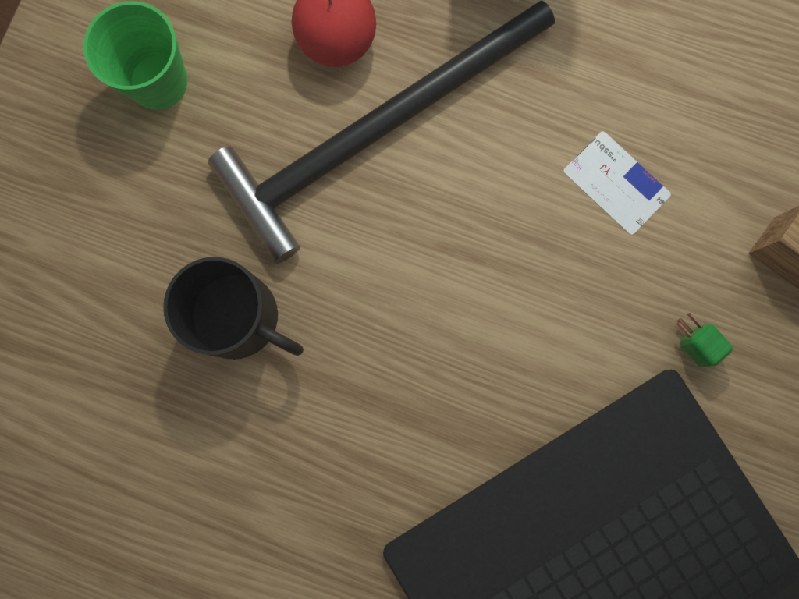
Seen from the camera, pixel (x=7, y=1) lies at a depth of 60.2 inches.
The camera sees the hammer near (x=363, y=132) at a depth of 27.5 inches.
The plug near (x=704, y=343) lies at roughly 26.2 inches from the camera.
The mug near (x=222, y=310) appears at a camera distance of 27.6 inches.
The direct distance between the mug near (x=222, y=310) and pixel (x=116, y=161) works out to 6.7 inches.
